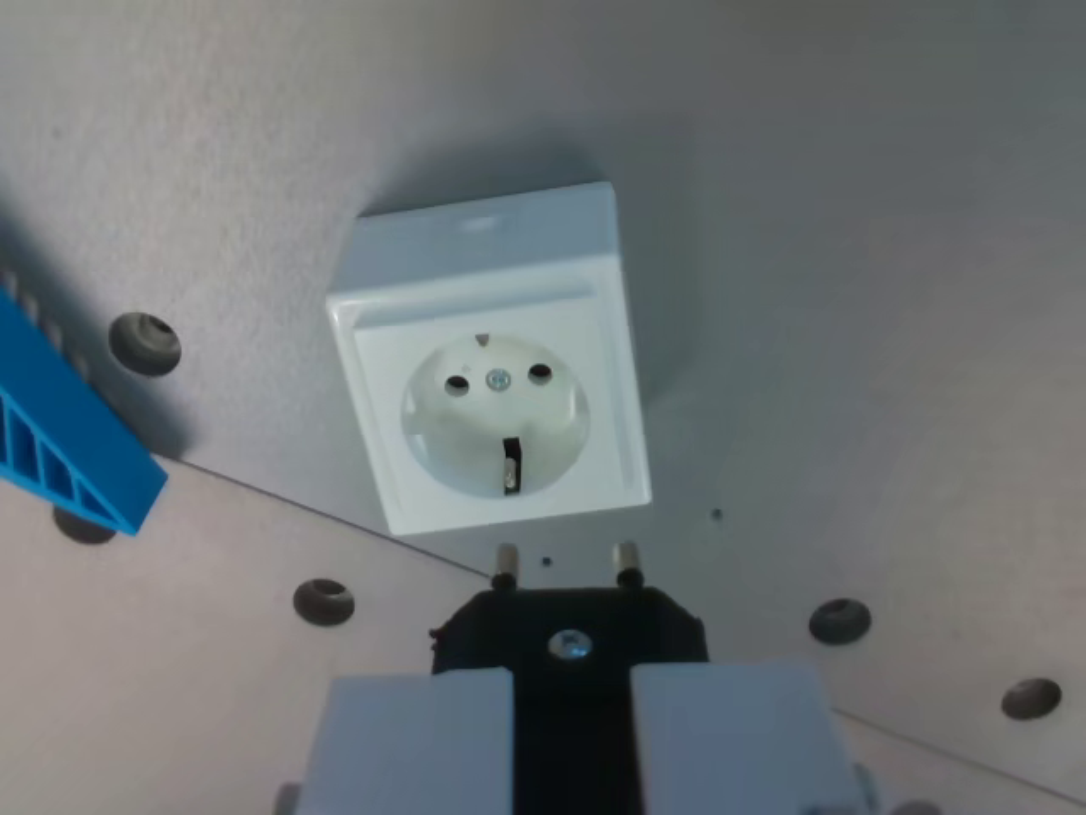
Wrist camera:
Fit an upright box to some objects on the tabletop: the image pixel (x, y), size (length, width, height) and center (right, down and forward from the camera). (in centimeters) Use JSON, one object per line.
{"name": "white power socket", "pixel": [486, 348], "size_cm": [6.0, 5.9, 5.1], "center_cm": [-0.9, -1.3, 23.6]}

